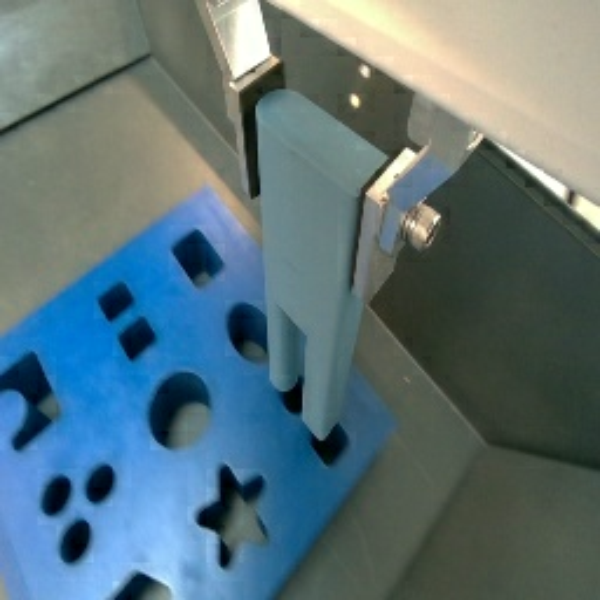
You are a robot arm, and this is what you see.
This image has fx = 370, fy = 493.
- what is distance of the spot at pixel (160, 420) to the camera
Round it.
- 0.28m
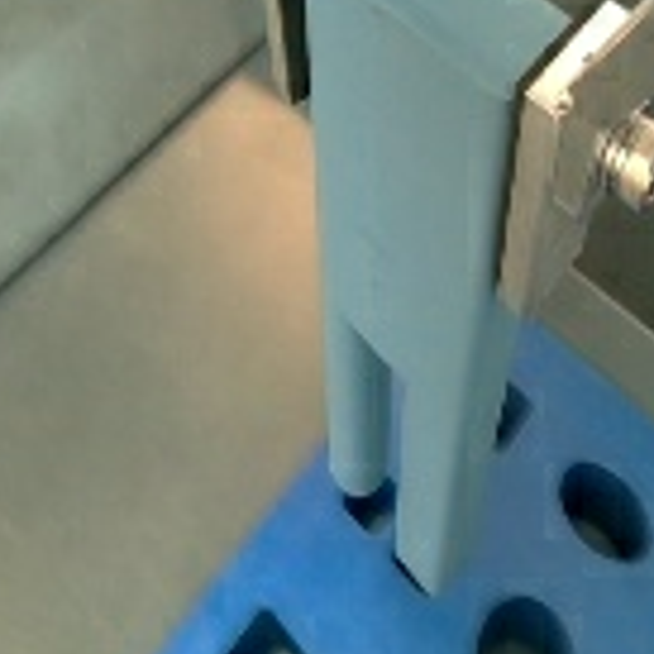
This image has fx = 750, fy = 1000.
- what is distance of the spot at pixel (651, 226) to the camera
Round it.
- 0.40m
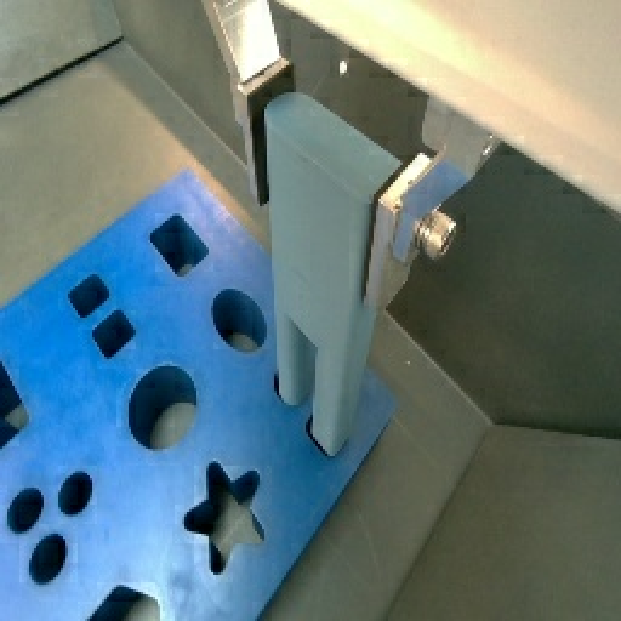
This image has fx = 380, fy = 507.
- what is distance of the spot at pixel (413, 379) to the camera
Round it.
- 0.31m
